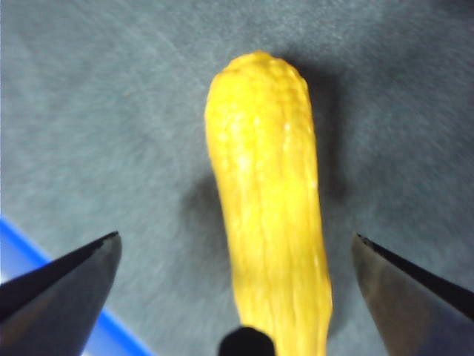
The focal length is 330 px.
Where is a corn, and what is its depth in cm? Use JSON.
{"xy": [270, 201], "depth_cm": 11.6}
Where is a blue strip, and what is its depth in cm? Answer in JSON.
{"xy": [119, 326], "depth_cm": 17.7}
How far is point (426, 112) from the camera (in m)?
0.145
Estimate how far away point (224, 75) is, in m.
0.120
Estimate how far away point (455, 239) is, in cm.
15.1
